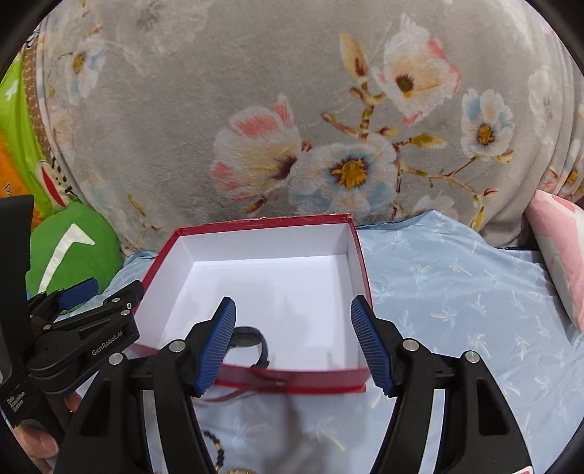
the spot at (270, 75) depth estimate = 27.0cm
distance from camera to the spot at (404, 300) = 33.6cm
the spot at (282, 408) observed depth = 22.3cm
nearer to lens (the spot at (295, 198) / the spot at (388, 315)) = the spot at (388, 315)
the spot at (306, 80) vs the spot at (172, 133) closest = the spot at (306, 80)
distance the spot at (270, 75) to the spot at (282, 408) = 45.8cm
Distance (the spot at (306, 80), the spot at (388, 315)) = 38.7cm
